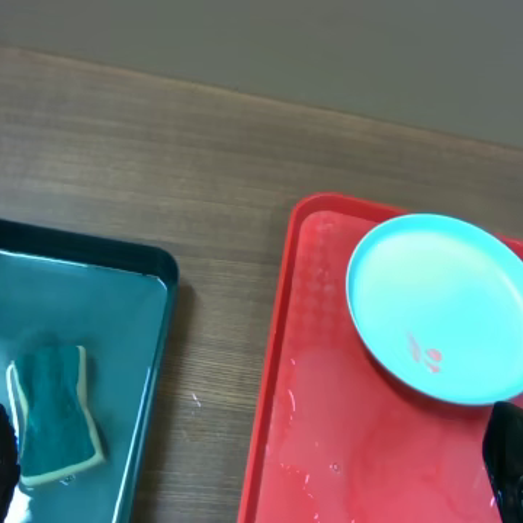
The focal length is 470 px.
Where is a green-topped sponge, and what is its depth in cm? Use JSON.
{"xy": [61, 445], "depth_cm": 32.4}
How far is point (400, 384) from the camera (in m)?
0.416
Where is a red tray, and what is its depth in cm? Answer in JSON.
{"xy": [368, 451], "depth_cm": 38.3}
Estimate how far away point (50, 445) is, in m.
0.323
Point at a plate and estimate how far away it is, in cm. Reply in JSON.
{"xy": [445, 295], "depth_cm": 46.0}
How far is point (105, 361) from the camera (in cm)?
38.5
